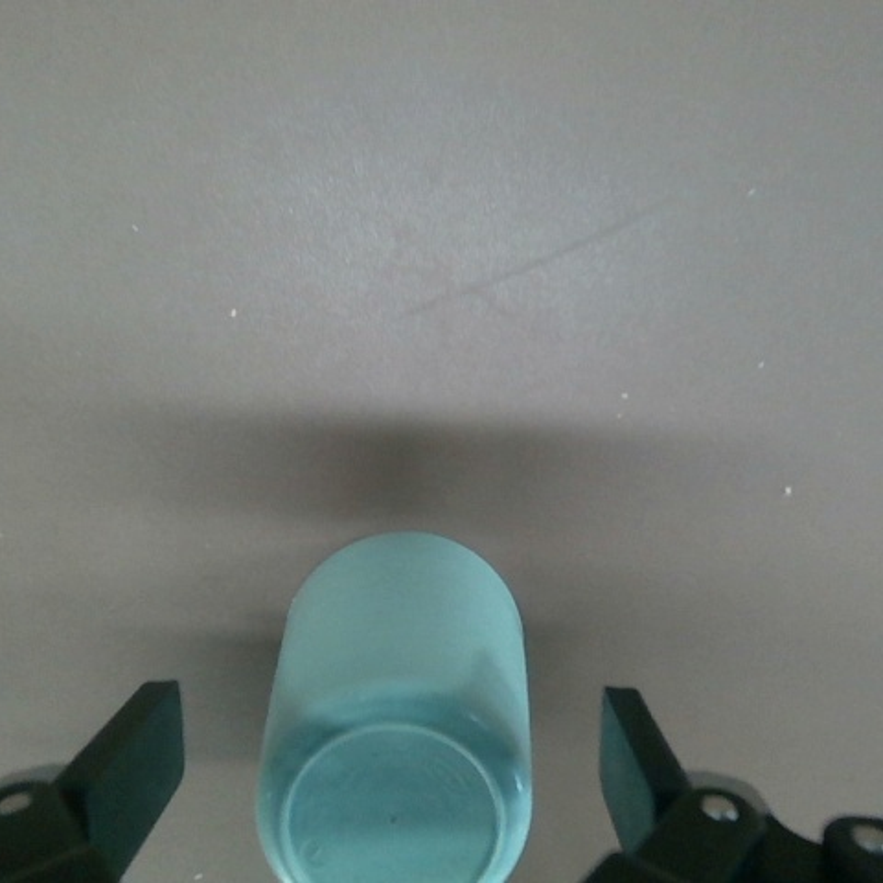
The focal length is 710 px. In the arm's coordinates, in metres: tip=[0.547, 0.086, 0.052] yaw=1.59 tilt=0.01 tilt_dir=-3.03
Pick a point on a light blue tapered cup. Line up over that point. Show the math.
Light blue tapered cup: at (398, 744)
Going straight down, the gripper lands at: (399, 703)
Error right in the picture: about 0.002 m
Error up in the picture: about 0.005 m, after correcting for the viewing angle (in raw pixels, the point is below the landing spot)
Picture right, in the arm's axes = (cos(yaw), sin(yaw)) = (cos(1.59), sin(1.59)) = (-0.019, 1.000)
Picture up, in the arm's axes = (-sin(yaw), cos(yaw)) = (-1.000, -0.019)
Move = error right * picture right + error up * picture up = 0.002 * (-0.019, 1.000) + 0.005 * (-1.000, -0.019) = (-0.005, 0.002) m
Target = tip + move = (0.547, 0.086) + (-0.005, 0.002) = (0.542, 0.088) m
Length of the move = sqrt((-0.005)^2 + 0.002^2) = 0.005 m
Lined up before the move (within 0.02 m)? 0.005 < 0.02, so yes
